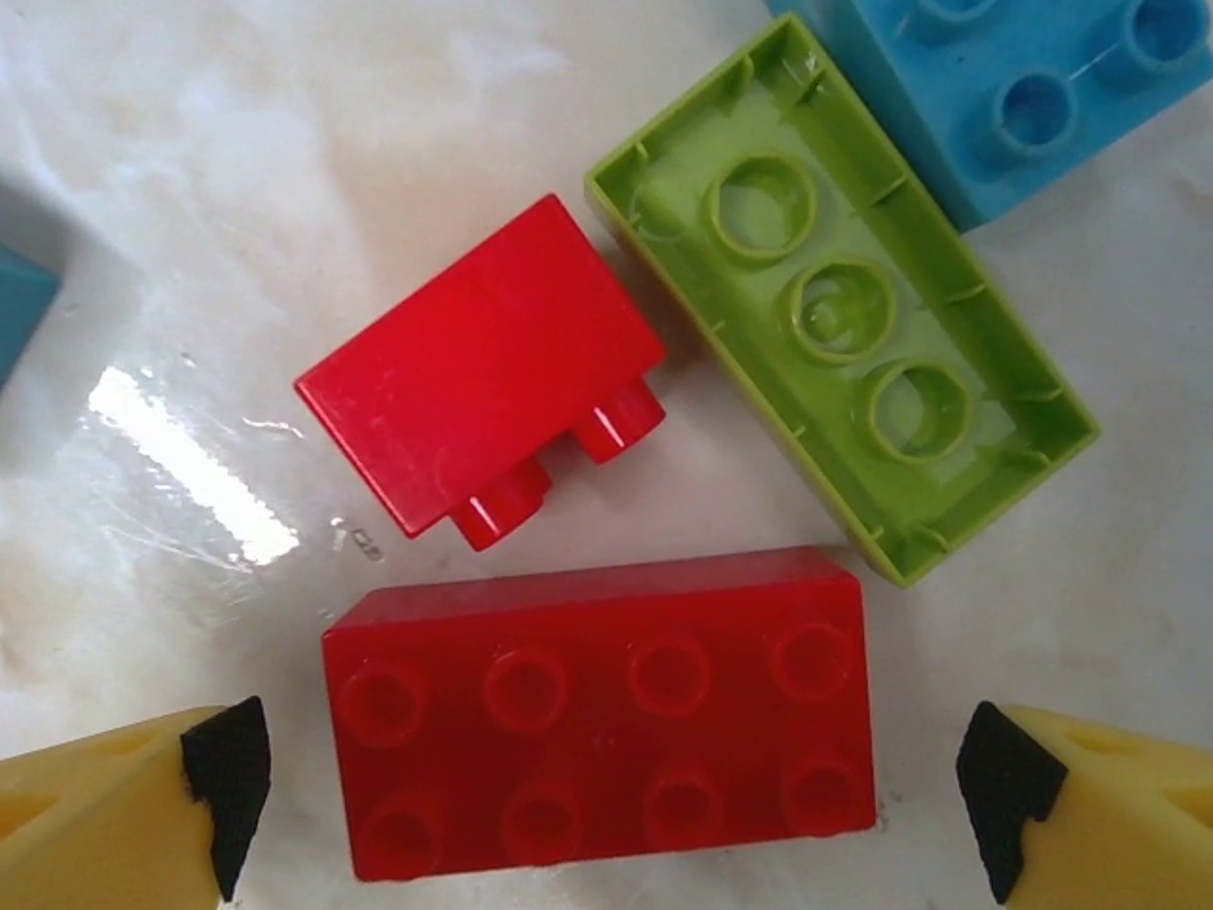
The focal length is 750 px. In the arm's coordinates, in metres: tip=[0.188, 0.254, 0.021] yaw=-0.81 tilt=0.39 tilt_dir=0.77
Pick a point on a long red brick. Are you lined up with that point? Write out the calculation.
Long red brick: pixel (597, 711)
Where the gripper would land: (611, 744)
Gap right in the picture ≈ -0.002 m
Gap up in the picture ≈ 0.007 m
Picture right, in the arm's axes = (cos(yaw), sin(yaw)) = (cos(-0.81), sin(-0.81)) = (0.689, -0.724)
Picture up, in the arm's axes = (-sin(yaw), cos(yaw)) = (0.724, 0.689)
Move = gap right × picture right + gap up × picture up = -0.002 × (0.689, -0.724) + 0.007 × (0.724, 0.689) = (0.004, 0.006) m
New position = tip + move = (0.188, 0.254) + (0.004, 0.006) = (0.192, 0.260) m
Length of the move = √(0.004² + 0.006²) = 0.007 m
Lined up (within 0.02 m)? 0.007 < 0.02, so yes
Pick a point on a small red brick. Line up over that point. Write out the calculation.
Small red brick: pixel (484, 370)
Where the gripper would land: (611, 744)
Gap right in the picture ≈ -0.012 m
Gap up in the picture ≈ 0.044 m
Picture right, in the arm's axes = (cos(yaw), sin(yaw)) = (cos(-0.81), sin(-0.81)) = (0.689, -0.724)
Picture up, in the arm's axes = (-sin(yaw), cos(yaw)) = (0.724, 0.689)
Move = gap right × picture right + gap up × picture up = -0.012 × (0.689, -0.724) + 0.044 × (0.724, 0.689) = (0.024, 0.039) m
New position = tip + move = (0.188, 0.254) + (0.024, 0.039) = (0.212, 0.293) m
Length of the move = √(0.024² + 0.039²) = 0.046 m
Already lined up (within 0.02 m)? 0.046 ≥ 0.02, so no
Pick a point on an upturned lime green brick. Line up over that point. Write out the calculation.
Upturned lime green brick: pixel (844, 313)
Where the gripper would land: (611, 744)
Gap right in the picture ≈ 0.031 m
Gap up in the picture ≈ 0.054 m
Picture right, in the arm's axes = (cos(yaw), sin(yaw)) = (cos(-0.81), sin(-0.81)) = (0.689, -0.724)
Picture up, in the arm's axes = (-sin(yaw), cos(yaw)) = (0.724, 0.689)
Move = gap right × picture right + gap up × picture up = 0.031 × (0.689, -0.724) + 0.054 × (0.724, 0.689) = (0.060, 0.015) m
New position = tip + move = (0.188, 0.254) + (0.060, 0.015) = (0.248, 0.269) m
Length of the move = √(0.060² + 0.015²) = 0.062 m
Already lined up (within 0.02 m)? 0.062 ≥ 0.02, so no
